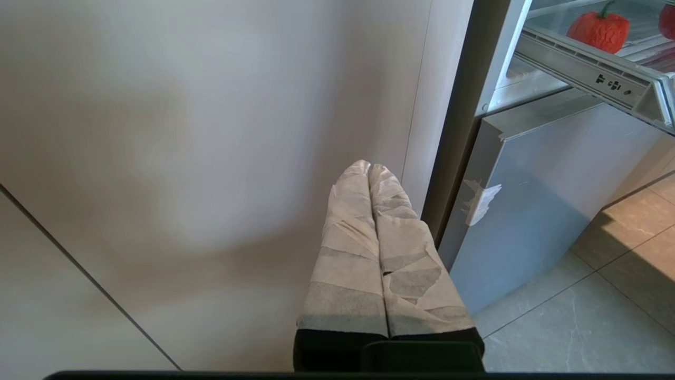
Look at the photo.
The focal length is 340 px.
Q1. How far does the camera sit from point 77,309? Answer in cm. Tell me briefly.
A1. Point 77,309 sits 45.3 centimeters from the camera.

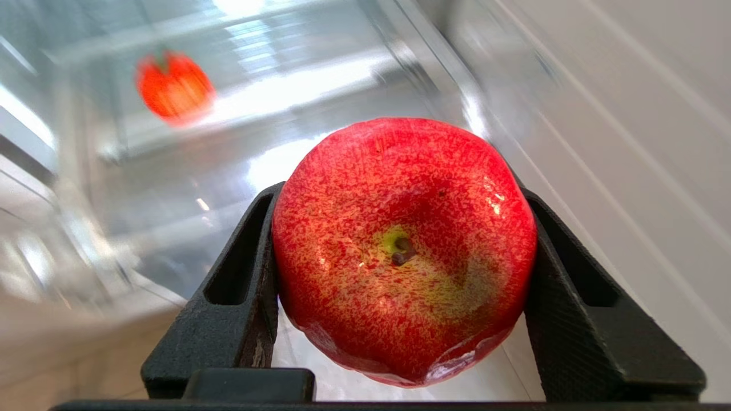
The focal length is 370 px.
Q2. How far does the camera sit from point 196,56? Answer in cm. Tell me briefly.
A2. Point 196,56 sits 48.5 centimeters from the camera.

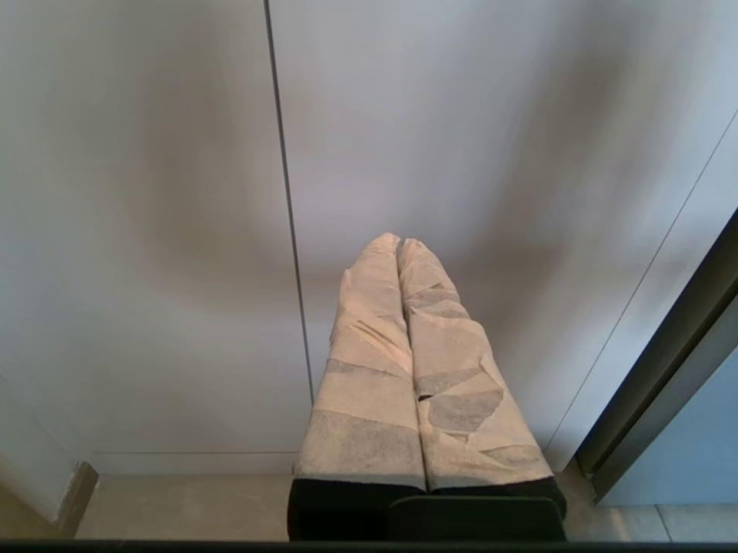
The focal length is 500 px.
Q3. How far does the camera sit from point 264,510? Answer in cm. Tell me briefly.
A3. Point 264,510 sits 99.6 centimeters from the camera.

